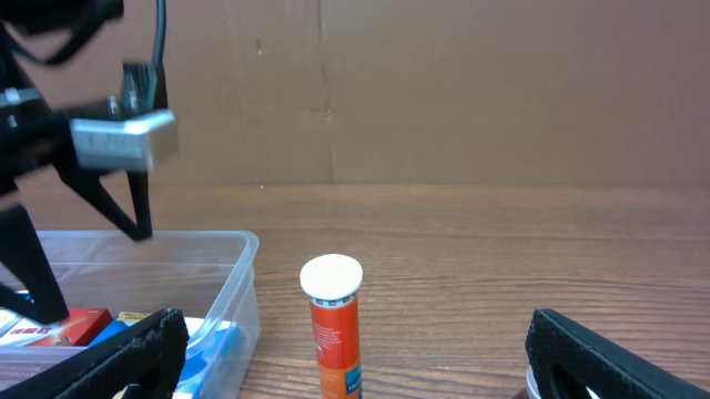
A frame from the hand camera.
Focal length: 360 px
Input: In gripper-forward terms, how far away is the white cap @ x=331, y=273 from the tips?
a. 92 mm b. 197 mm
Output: a
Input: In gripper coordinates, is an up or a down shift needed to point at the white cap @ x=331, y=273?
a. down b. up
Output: a
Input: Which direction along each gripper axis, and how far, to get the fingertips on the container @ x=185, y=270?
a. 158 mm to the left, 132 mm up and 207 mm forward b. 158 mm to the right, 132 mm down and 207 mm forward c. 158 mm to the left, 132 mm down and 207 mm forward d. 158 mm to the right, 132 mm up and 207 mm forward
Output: c
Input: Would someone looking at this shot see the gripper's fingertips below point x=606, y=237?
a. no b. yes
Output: b
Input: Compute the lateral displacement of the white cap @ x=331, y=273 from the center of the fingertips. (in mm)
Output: 12 mm to the left
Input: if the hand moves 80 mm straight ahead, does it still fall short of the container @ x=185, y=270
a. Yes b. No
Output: a
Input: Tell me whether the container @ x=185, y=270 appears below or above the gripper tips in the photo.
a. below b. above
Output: b
